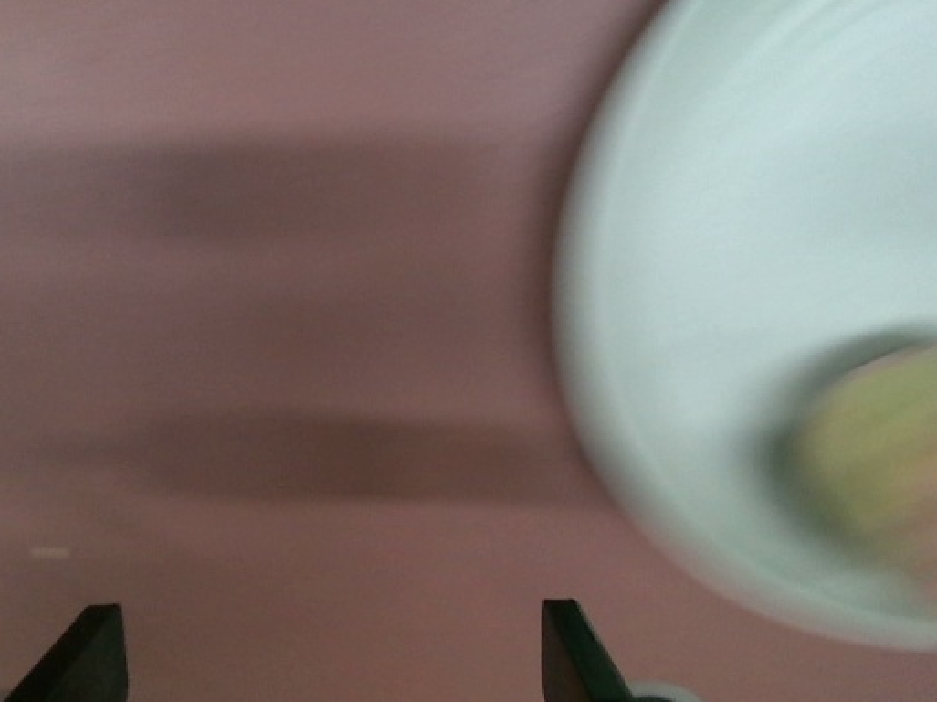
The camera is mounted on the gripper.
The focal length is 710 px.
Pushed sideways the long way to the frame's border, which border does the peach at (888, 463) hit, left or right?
Left
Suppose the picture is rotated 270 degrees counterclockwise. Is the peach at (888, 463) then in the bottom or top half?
Bottom
